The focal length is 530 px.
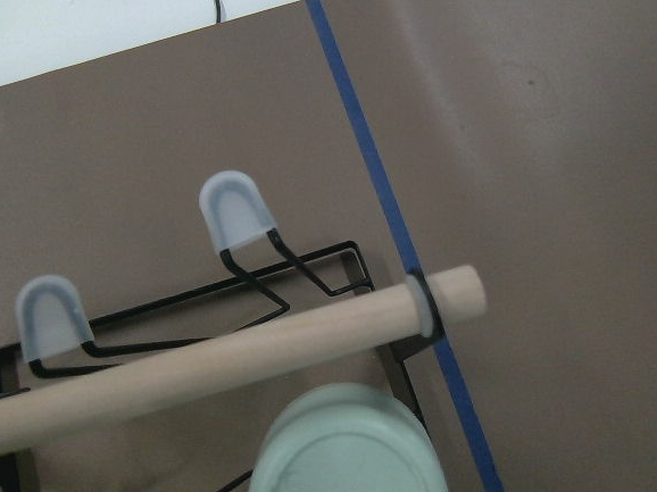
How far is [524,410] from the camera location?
0.301m

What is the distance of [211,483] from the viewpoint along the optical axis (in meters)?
0.298

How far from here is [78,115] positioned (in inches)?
14.49

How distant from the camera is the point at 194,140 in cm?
35.9

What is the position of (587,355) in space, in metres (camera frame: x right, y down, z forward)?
(0.152, 0.064, 0.308)

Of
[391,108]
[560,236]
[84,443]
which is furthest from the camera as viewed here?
[391,108]

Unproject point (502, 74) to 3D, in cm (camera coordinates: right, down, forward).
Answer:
(11.9, -11.7, 36.1)

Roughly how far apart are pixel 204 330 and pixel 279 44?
0.675 ft

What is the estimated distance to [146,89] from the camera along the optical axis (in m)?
0.371

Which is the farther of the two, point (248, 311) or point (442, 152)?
point (442, 152)

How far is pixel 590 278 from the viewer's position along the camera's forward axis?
0.320 metres

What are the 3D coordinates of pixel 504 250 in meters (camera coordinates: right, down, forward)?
(0.109, 0.003, 0.327)

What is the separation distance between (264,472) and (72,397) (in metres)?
0.056

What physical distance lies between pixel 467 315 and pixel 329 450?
5.6cm

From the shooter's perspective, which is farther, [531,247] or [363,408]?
[531,247]

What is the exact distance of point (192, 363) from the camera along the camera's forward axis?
0.449 ft

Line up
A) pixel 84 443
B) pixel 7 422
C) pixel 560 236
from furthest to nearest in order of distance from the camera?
pixel 560 236 > pixel 84 443 > pixel 7 422

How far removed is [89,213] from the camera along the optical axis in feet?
1.141

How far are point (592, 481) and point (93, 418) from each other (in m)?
0.271

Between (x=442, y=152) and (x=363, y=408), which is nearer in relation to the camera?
(x=363, y=408)

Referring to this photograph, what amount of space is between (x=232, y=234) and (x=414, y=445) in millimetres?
84

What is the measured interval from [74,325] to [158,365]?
0.042m

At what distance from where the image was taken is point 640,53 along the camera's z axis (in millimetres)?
360
